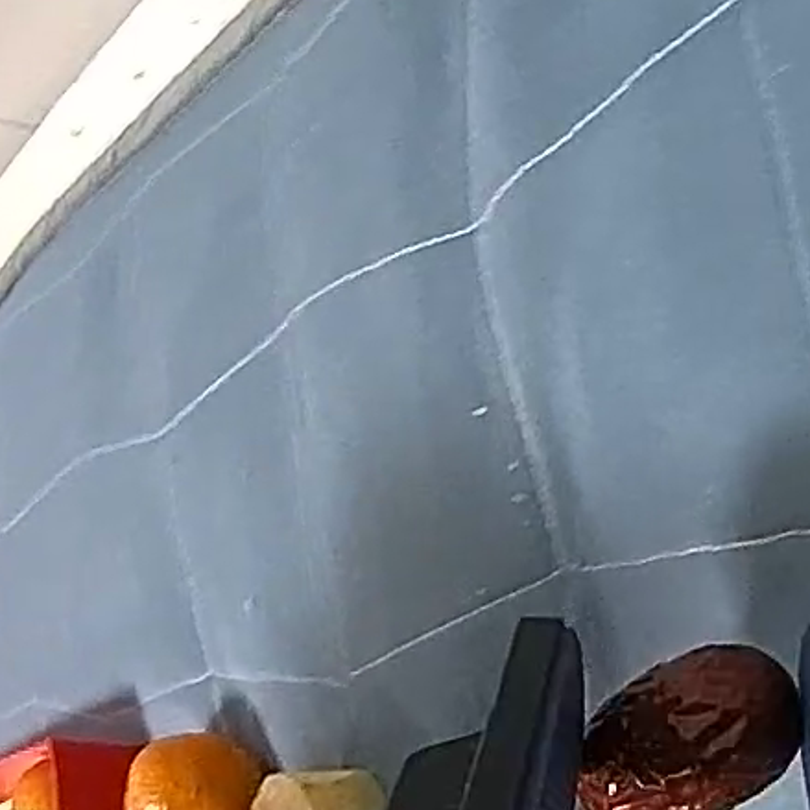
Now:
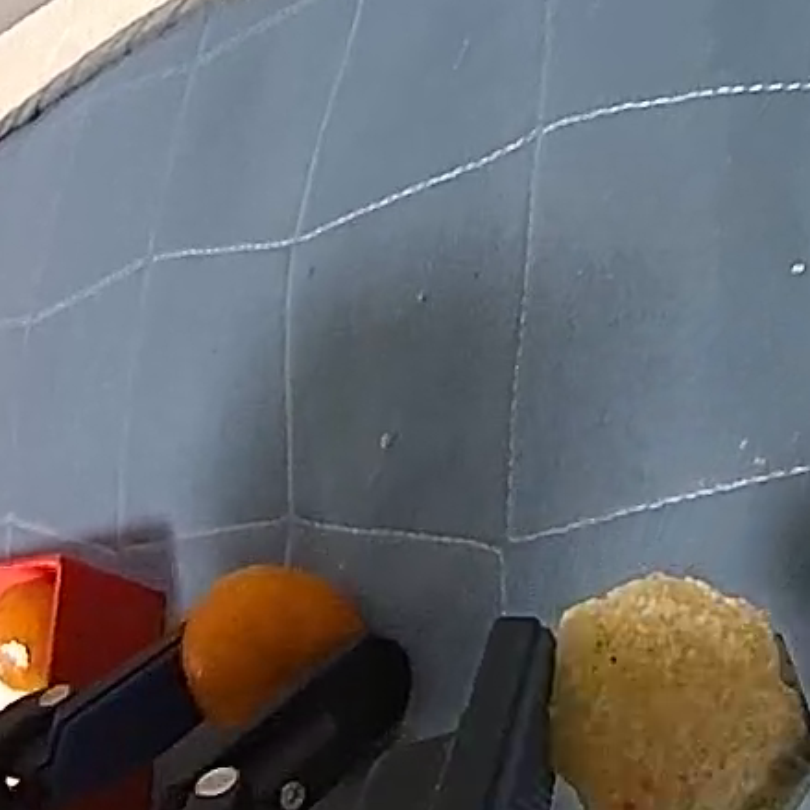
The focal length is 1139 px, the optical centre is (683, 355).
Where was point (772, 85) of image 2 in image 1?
[439, 237]
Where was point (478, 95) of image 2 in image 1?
[254, 279]
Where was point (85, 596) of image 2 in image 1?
[78, 769]
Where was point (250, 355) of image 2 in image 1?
[154, 537]
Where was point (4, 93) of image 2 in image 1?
out of view
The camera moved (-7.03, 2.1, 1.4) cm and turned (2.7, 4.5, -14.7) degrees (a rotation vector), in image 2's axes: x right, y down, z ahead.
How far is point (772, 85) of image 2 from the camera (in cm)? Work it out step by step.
In image 1: (439, 237)
Lens distortion: small
Corrected for the turn = (439, 237) rotated by (-2.7, -4.5, 14.7) degrees = (378, 218)
Shift in x = 378 − 772 = -394 px
Pixels from centre = 378 − 683 = -305 px
Depth = (focal length × move right − pixels from centre × move ahead) ÷ shift = (1139 × (-7.03) − (-305) × 1.4) ÷ (-394) = (-8007.17 − (-427)) ÷ (-394) = -7580.17 ÷ (-394) = 19.2 cm
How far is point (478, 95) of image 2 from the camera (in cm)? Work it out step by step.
In image 1: (254, 279)
Lens distortion: too large to triangulate
Depth ≈ 23.0 cm
